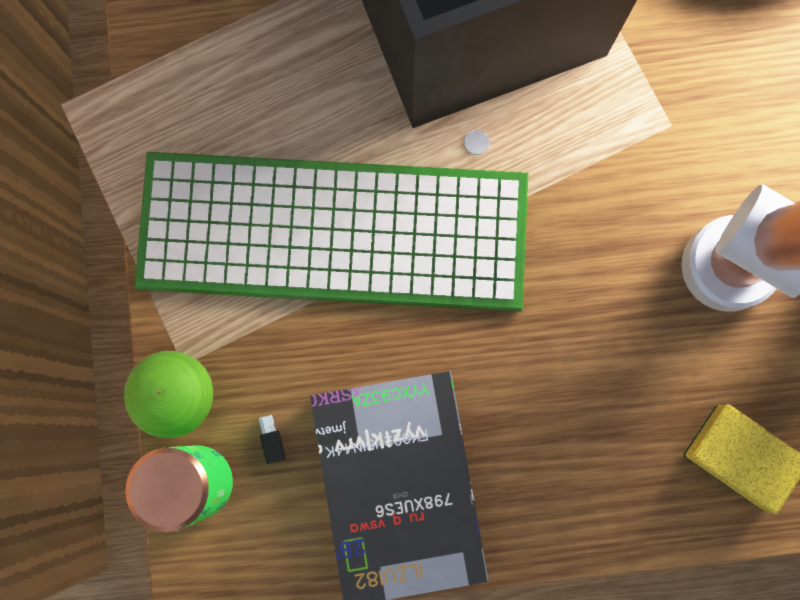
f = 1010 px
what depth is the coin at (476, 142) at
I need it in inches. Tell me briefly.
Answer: 37.6 inches or so.
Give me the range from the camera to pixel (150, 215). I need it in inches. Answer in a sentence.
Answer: Pixel (150, 215) sits about 36.7 inches away.
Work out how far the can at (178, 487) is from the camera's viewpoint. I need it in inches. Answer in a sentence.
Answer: It's about 31.4 inches away.
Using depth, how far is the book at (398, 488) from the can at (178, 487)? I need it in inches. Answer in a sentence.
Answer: I'd say 7.7 inches.
